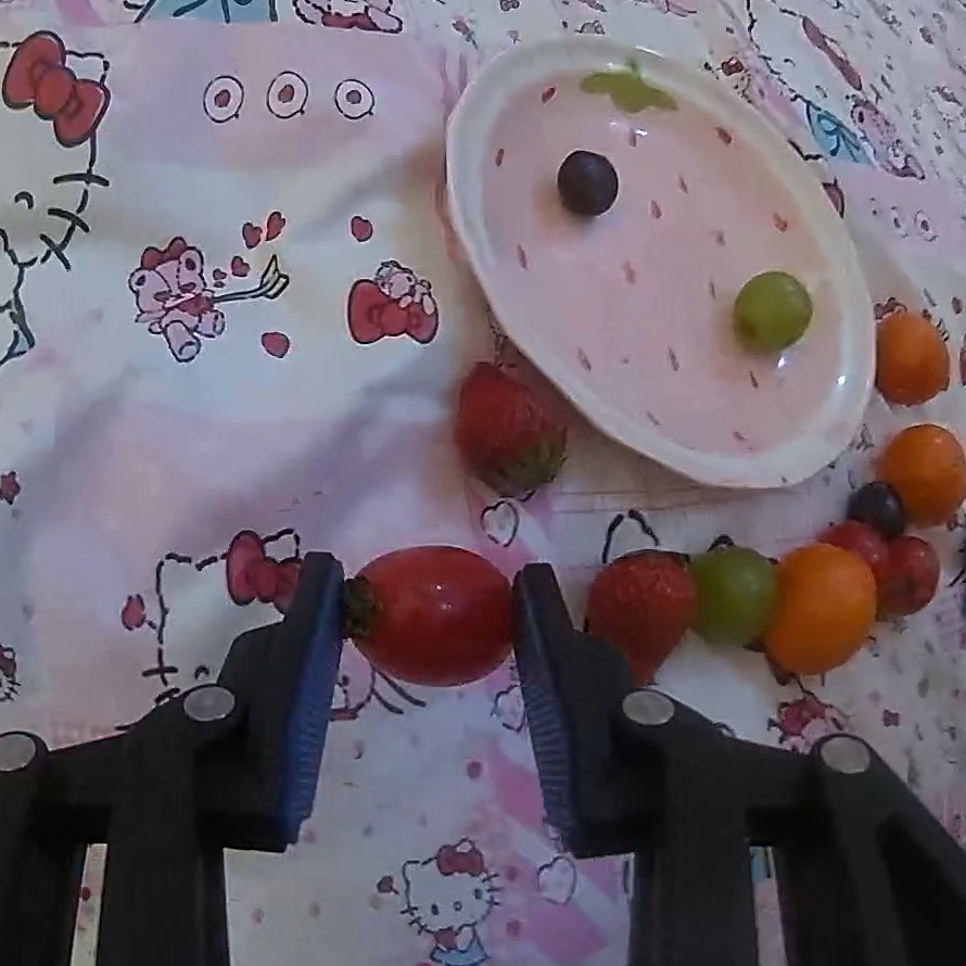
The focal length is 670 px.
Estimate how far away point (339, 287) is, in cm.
19.9
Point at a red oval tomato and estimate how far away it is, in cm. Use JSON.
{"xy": [435, 613], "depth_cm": 11.2}
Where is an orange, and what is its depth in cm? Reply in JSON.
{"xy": [818, 606], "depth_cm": 17.8}
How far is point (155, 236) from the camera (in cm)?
19.2
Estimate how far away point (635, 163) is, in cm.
26.6
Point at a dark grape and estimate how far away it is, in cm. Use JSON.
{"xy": [587, 182], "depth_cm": 23.4}
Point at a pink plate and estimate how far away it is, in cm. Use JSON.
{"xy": [835, 258], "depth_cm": 25.9}
